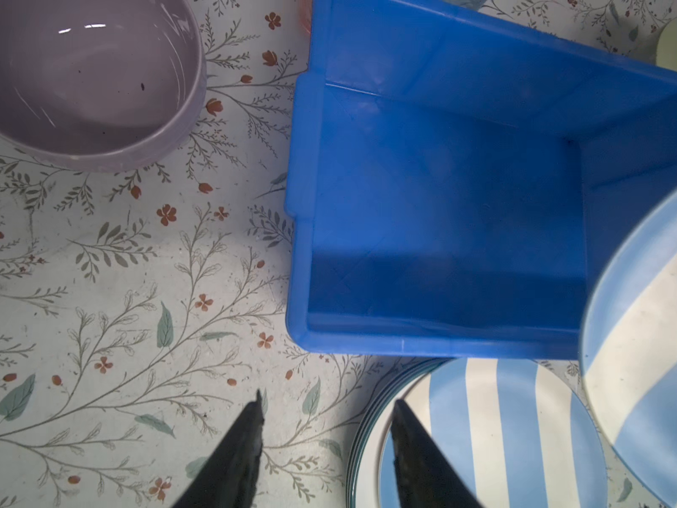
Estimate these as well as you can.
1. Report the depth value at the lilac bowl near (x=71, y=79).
9 inches.
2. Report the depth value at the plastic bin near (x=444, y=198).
12 inches.
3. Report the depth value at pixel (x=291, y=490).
10 inches.
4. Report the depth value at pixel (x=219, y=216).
10 inches.
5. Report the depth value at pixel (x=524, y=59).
10 inches.
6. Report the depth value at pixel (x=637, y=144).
12 inches.
